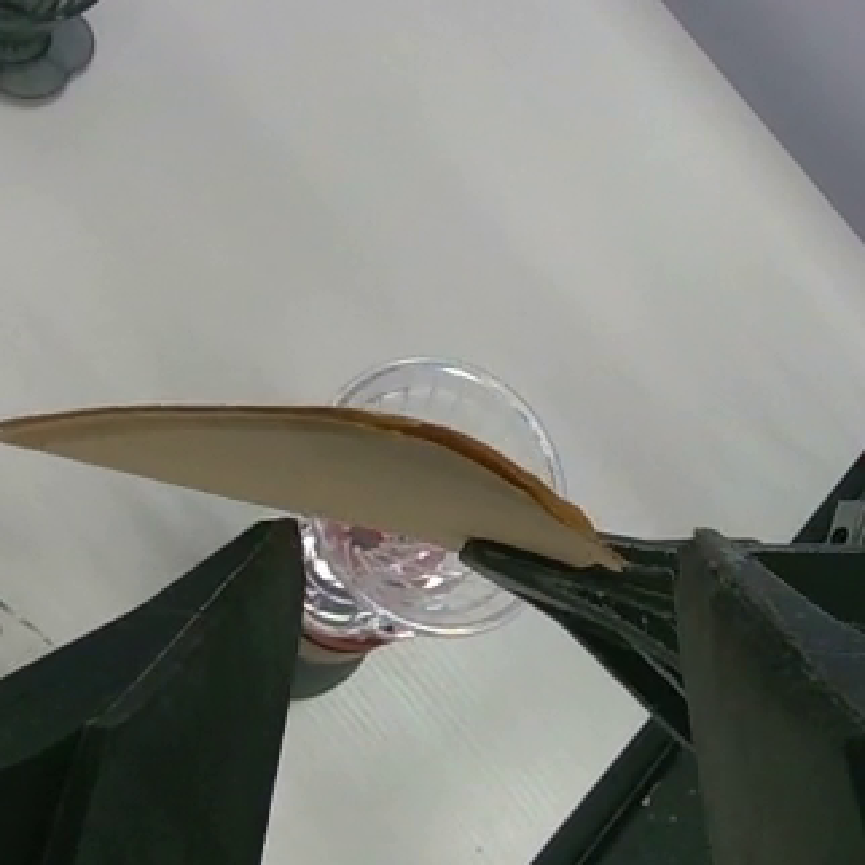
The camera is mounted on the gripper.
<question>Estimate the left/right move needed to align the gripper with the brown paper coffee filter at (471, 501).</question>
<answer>0.2 centimetres to the left</answer>
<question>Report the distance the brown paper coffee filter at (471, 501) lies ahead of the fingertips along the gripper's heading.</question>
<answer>3.2 centimetres</answer>
